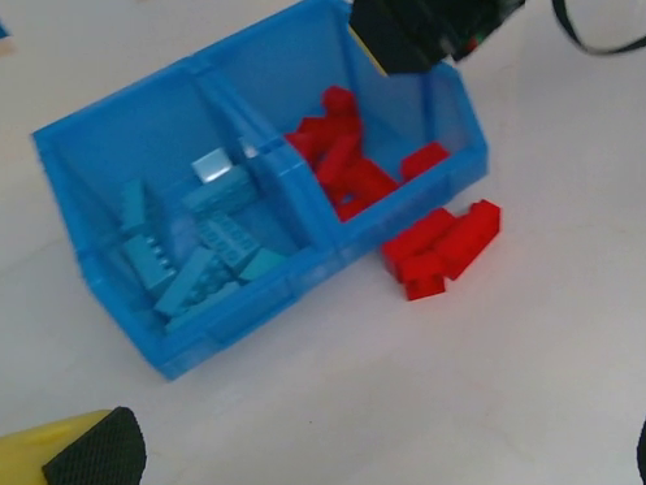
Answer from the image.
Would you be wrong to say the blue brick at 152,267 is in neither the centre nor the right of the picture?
no

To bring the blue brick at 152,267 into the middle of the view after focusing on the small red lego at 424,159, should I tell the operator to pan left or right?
left

